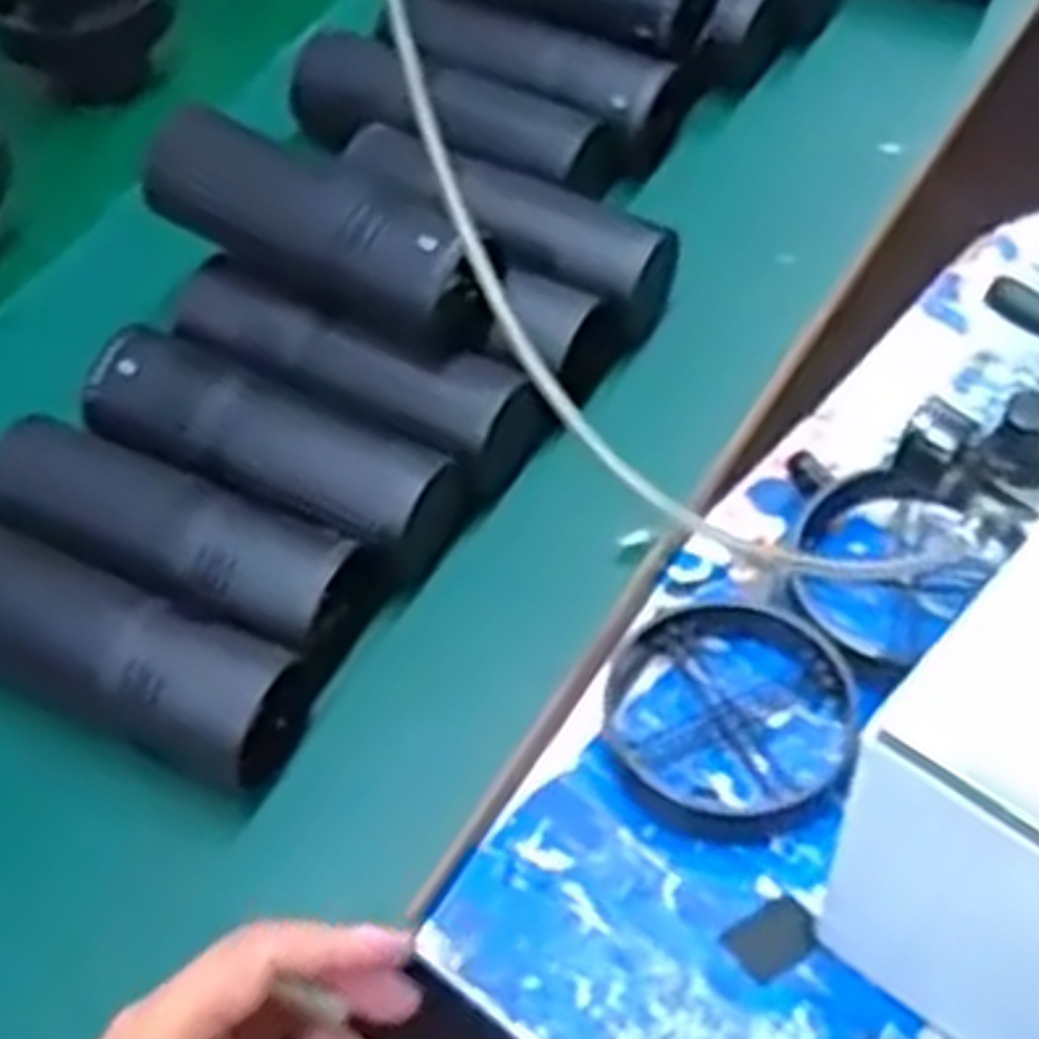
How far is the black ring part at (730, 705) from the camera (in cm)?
67.6
